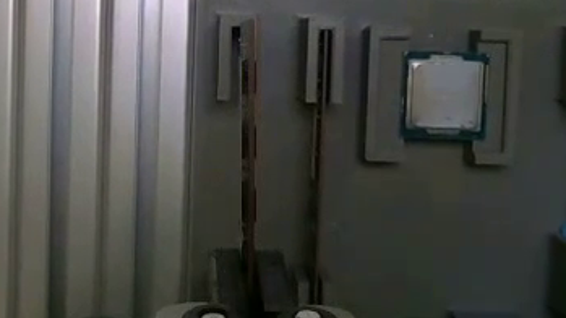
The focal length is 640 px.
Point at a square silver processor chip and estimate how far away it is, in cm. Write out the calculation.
Pixel: (443, 81)
Endpoints: (443, 135), (446, 54)
Span in the image = √((446 - 443)² + (135 - 54)²) = 81 px
True span ≈ 3.4 cm
Distance from the camera = focal length · true span / span in the image = 640 · 3.4 / 81 = 26.9 cm
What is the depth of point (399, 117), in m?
0.272
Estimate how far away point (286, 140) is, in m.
0.281
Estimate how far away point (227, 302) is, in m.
0.128
